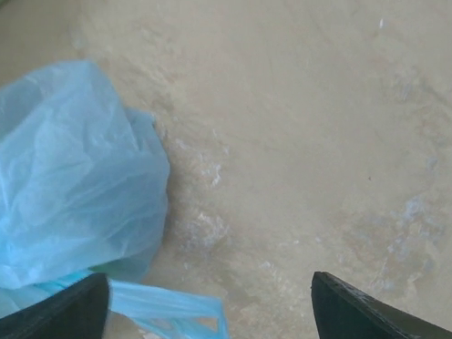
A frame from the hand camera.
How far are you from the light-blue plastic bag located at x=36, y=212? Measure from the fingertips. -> It measures 13.4 cm.
